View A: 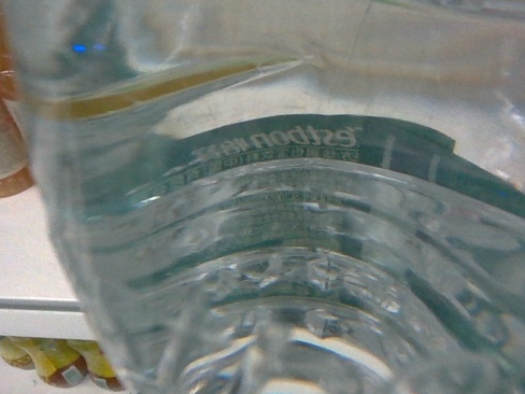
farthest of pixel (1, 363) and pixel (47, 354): pixel (1, 363)
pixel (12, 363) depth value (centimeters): 58.7
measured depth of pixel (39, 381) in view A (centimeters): 58.6
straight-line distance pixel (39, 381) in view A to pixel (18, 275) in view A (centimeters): 31.2
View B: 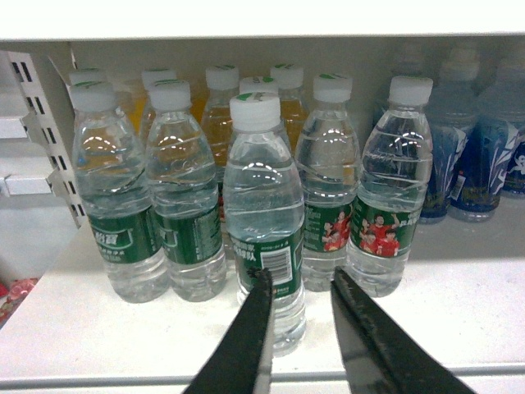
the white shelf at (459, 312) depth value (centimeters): 34.1
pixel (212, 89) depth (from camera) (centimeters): 32.2
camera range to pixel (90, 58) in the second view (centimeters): 45.2
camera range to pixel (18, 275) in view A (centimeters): 35.7
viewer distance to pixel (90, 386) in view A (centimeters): 57.1
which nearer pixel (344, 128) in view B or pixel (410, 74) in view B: pixel (344, 128) in view B
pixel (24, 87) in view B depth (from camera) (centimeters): 47.8
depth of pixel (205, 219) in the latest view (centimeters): 30.1
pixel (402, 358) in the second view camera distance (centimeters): 6.4
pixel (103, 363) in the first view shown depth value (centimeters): 55.3
